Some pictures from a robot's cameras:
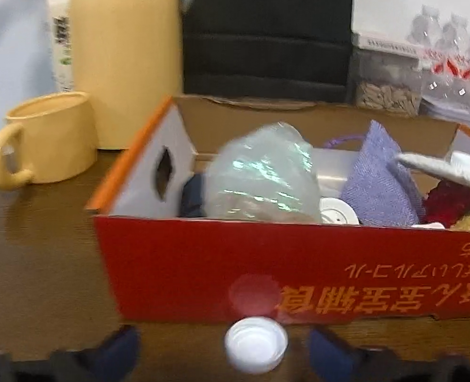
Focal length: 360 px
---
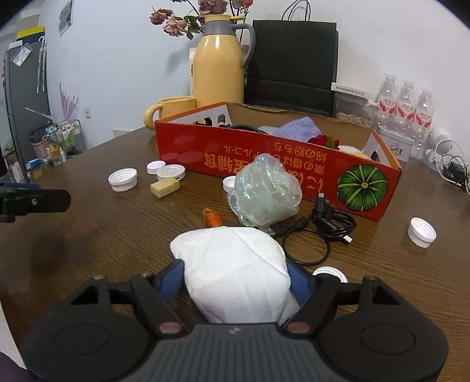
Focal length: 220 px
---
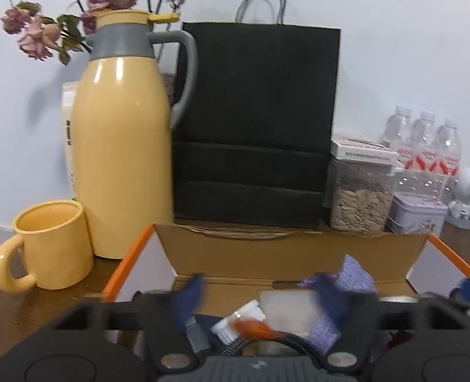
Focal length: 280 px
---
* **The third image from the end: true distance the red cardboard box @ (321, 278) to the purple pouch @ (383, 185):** 12.6 cm
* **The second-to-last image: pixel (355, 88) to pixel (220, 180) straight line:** 41.4 cm
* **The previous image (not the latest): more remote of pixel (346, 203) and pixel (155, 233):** pixel (346, 203)
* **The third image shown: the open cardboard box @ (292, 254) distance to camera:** 29.3 cm
